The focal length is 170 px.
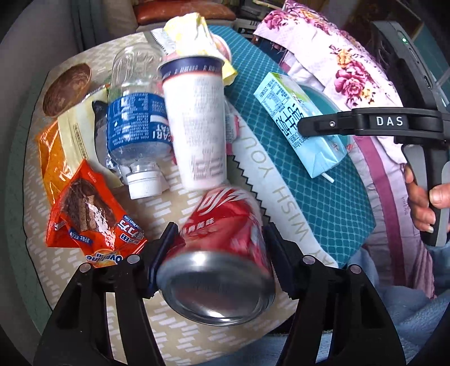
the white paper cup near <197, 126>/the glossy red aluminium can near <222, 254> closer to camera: The glossy red aluminium can.
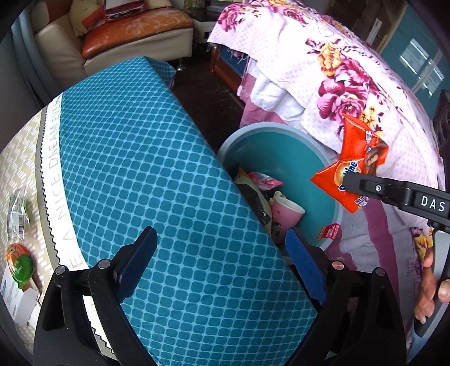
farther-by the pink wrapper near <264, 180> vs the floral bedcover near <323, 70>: 0.150 m.
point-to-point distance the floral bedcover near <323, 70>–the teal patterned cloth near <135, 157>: 0.382 m.
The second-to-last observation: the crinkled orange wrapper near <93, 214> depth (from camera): 0.104 m.
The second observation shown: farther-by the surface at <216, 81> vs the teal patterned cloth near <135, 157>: 0.786 m.
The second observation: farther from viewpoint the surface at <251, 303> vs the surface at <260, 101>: The surface at <260, 101>.
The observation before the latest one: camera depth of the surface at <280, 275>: 0.079 m.
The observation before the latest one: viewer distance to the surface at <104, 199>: 0.113 m.
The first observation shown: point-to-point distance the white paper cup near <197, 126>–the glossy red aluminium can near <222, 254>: 0.088 m.
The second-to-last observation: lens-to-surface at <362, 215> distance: 0.204 m.
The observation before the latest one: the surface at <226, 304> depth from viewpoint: 0.072 m.
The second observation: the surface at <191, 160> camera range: 0.180 m.
